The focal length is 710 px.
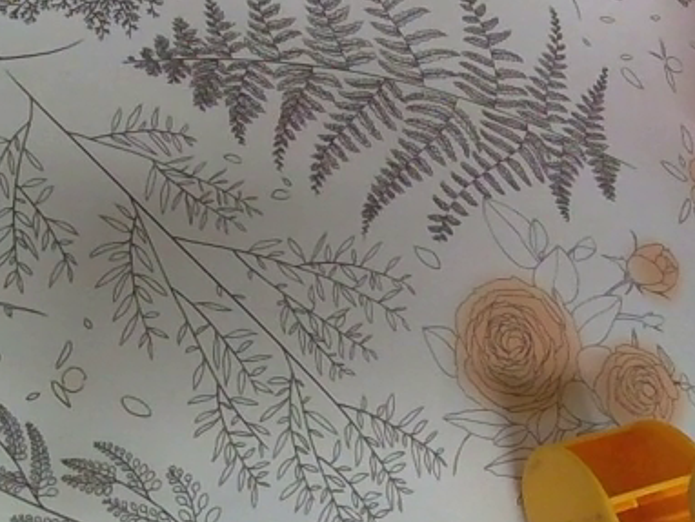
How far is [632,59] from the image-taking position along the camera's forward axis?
25.1 cm

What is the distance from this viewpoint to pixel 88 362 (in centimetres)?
17.6

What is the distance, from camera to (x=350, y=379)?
194 millimetres

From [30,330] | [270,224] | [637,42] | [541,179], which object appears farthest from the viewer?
[637,42]

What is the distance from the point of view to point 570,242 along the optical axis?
224 mm

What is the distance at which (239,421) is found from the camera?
183 mm

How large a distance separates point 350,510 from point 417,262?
70 mm

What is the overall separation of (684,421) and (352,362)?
10.6 centimetres

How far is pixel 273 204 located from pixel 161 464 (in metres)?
0.074

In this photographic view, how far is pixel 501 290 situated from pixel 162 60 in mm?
120

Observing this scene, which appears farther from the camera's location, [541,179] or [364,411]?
[541,179]

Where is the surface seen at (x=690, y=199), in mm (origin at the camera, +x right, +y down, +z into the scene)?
(116, -21, 242)

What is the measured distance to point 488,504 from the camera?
7.72 inches

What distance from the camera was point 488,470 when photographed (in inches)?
7.81

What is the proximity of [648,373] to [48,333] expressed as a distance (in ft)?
0.567

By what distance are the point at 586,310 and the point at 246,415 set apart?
0.354 ft

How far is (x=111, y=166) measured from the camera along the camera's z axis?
0.620 feet

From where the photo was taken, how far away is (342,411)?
19.1cm

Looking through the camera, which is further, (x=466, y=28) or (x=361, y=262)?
(x=466, y=28)

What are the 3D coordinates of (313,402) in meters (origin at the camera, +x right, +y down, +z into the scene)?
(-0.009, 0.037, 0.189)

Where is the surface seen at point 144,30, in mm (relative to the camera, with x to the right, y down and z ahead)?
(-59, -68, 201)

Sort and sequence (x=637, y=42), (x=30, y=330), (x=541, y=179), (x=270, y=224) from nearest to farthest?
(x=30, y=330)
(x=270, y=224)
(x=541, y=179)
(x=637, y=42)

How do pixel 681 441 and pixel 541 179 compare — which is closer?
pixel 681 441
